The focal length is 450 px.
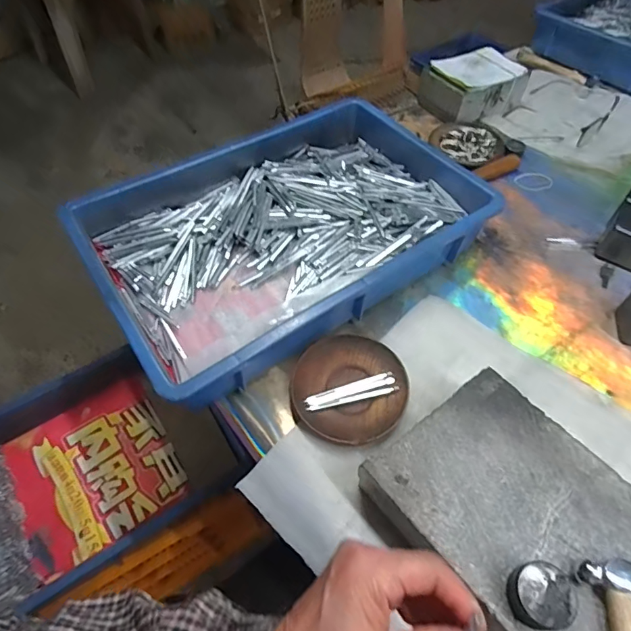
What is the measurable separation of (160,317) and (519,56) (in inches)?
32.50

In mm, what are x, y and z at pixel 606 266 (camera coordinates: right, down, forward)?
(359, -60, 554)

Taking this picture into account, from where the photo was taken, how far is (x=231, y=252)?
21.38 inches

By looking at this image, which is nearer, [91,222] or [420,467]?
[420,467]

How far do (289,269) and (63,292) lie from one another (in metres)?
0.976

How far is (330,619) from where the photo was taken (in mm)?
232

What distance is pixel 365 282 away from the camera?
444 mm

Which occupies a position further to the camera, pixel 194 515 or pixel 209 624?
pixel 194 515

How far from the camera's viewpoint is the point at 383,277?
45.3 cm

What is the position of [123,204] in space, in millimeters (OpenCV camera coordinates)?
(-223, -129, 522)

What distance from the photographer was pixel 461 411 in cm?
38.5

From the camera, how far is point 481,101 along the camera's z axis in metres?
0.720

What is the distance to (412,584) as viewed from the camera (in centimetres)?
24.2

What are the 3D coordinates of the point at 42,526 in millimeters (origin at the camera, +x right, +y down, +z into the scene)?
(-387, 299, 637)

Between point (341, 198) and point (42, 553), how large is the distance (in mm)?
638

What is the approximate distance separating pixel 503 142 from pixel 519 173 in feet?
0.216

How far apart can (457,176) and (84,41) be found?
1.444 m

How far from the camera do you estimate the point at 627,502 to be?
0.342m

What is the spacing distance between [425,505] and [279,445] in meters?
0.147

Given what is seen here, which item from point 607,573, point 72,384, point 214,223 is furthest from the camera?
point 72,384

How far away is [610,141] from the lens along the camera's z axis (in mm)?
711

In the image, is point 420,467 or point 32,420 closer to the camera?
point 420,467

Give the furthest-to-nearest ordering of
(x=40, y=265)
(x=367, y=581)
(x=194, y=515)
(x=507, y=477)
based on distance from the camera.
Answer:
1. (x=40, y=265)
2. (x=194, y=515)
3. (x=507, y=477)
4. (x=367, y=581)
